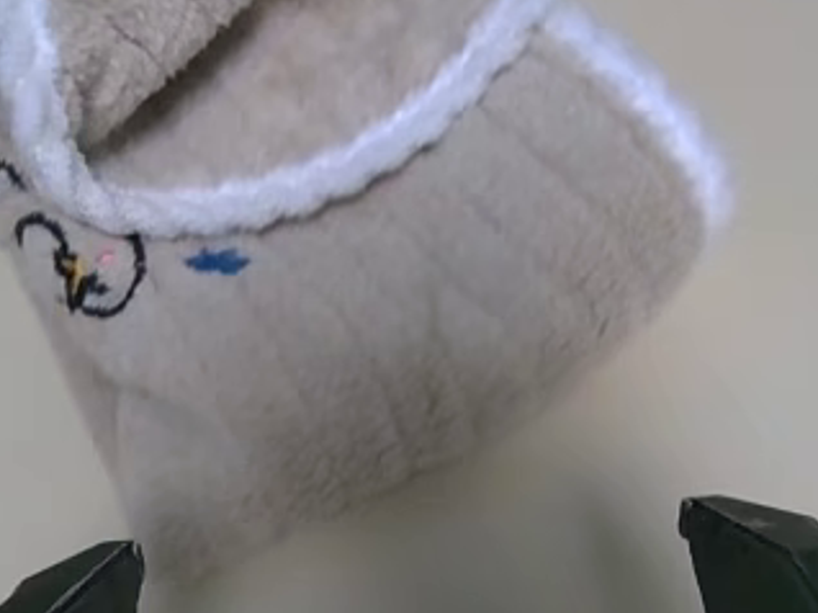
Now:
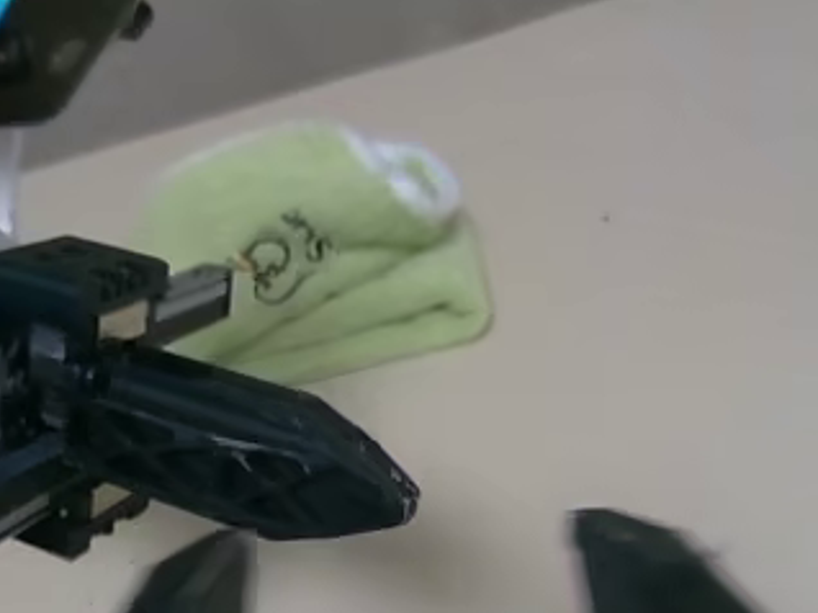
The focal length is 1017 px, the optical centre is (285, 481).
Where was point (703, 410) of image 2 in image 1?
out of view
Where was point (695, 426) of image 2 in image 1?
out of view
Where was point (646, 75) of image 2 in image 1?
out of view
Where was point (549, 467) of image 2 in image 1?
out of view
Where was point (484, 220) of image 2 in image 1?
out of view
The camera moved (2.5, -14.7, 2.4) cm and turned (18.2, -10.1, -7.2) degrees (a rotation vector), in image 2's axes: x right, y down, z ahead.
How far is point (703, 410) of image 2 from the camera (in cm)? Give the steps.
Same point in image 1: out of view, so can't triangulate
Depth by eye ≈ 38.0 cm
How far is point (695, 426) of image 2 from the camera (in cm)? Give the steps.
Same point in image 1: out of view, so can't triangulate
Depth by eye ≈ 37.4 cm
